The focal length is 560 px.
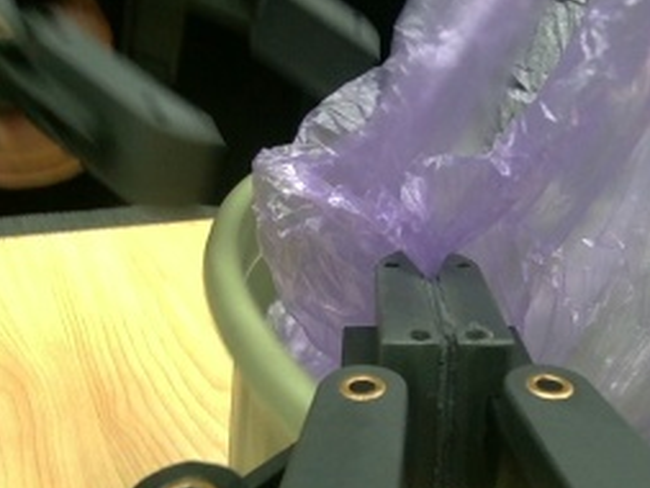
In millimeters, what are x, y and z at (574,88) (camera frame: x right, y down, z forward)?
(50, -31, 109)

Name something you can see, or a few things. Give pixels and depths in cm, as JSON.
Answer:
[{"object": "bag", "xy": [602, 175], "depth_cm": 12.4}]

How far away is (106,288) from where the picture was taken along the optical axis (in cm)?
44.6

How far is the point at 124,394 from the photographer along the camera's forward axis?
362mm

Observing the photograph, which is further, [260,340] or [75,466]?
[75,466]

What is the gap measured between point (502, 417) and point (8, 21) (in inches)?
4.41

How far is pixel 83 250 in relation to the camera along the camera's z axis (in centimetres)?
48.3

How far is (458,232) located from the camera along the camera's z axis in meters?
0.114

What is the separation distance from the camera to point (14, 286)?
429 millimetres

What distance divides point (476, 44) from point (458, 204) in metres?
0.031

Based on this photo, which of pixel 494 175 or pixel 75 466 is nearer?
pixel 494 175

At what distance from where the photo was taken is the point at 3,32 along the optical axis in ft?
0.360

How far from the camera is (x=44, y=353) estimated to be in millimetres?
379

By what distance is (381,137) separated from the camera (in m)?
0.115

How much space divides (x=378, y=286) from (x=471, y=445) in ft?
0.097

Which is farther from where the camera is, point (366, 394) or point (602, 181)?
point (602, 181)

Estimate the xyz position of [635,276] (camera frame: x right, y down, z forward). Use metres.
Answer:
(0.075, 0.008, 0.129)

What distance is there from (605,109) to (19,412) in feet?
1.145
